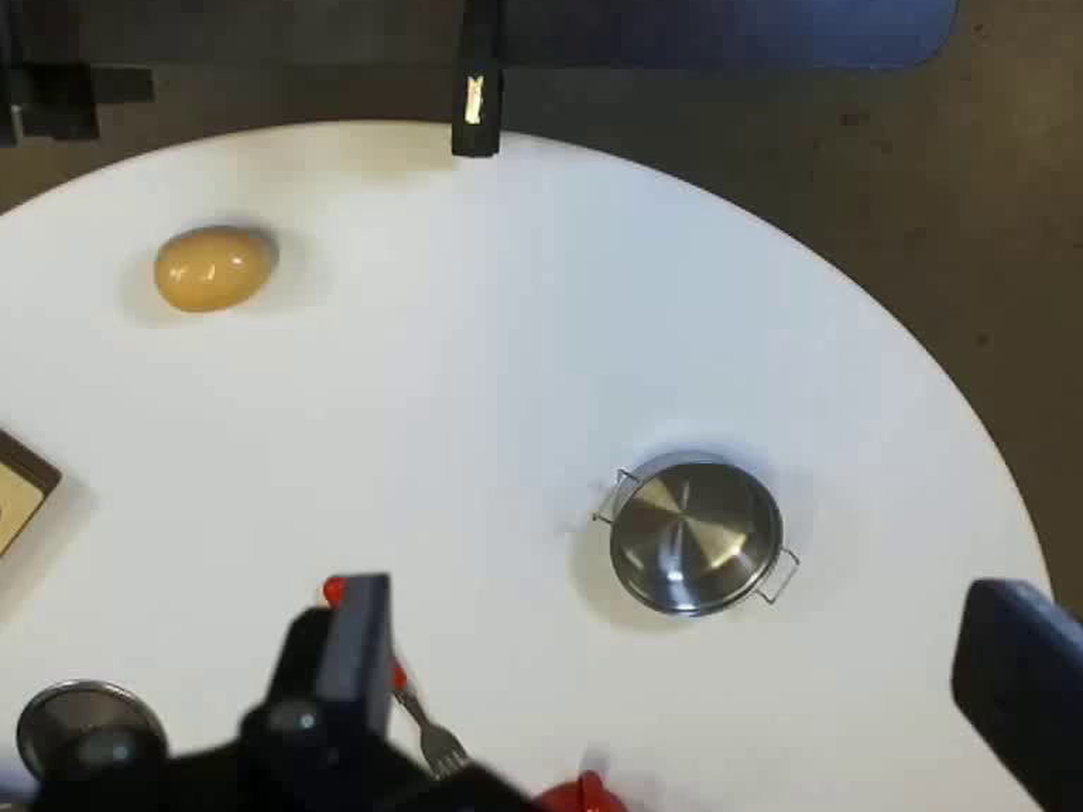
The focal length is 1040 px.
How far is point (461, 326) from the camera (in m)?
0.59
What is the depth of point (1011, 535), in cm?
63.9
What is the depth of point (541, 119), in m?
1.26
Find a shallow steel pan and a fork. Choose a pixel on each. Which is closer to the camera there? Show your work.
Shallow steel pan: pixel (696, 537), depth ≈ 61.3 cm
Fork: pixel (435, 739), depth ≈ 69.1 cm
Depths: 61.3 < 69.1
Answer: shallow steel pan
